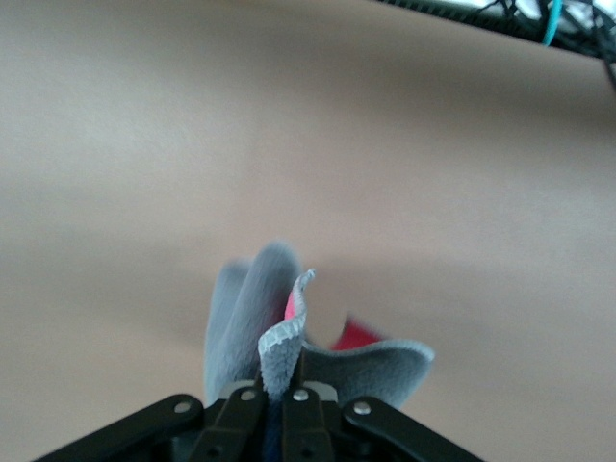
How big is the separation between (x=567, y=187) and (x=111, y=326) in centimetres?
52.4

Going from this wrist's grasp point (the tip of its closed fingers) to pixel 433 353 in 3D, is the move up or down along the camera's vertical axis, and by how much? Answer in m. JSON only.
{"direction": "down", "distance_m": 0.077}

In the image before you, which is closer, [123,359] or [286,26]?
[286,26]

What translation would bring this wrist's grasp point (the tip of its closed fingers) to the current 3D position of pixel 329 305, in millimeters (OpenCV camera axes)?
(32, 21, 247)

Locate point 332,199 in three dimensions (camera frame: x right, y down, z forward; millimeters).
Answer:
(24, -35, 400)

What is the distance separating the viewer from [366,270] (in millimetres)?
408

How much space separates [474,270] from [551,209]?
108mm

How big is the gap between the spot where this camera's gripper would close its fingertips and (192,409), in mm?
59

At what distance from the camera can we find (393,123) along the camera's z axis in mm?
393

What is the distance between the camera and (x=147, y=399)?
16.39 inches

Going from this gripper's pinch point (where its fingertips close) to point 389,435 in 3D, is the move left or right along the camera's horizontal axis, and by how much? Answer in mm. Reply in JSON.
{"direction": "right", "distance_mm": 32}

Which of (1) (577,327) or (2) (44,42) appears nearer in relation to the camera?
(2) (44,42)

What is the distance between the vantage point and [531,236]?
1.340 feet

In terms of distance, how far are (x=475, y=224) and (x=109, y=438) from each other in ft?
1.29

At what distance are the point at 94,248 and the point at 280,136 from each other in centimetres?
23.4

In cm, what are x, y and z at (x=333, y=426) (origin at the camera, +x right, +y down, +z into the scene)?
(0.7, 5.8, 11.0)

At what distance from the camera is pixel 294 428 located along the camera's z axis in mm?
97

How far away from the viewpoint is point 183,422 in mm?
104

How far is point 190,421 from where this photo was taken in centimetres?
10.6

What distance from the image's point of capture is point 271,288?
0.588 ft

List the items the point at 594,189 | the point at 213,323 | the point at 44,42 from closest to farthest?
the point at 213,323 → the point at 44,42 → the point at 594,189

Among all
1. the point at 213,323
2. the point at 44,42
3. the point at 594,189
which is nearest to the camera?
the point at 213,323

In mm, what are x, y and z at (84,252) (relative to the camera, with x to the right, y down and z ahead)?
(-244, 22, 399)

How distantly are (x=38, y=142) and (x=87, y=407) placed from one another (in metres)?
0.29

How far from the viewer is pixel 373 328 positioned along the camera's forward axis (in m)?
0.41

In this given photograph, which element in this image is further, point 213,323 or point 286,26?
point 286,26

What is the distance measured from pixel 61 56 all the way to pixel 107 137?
0.302ft
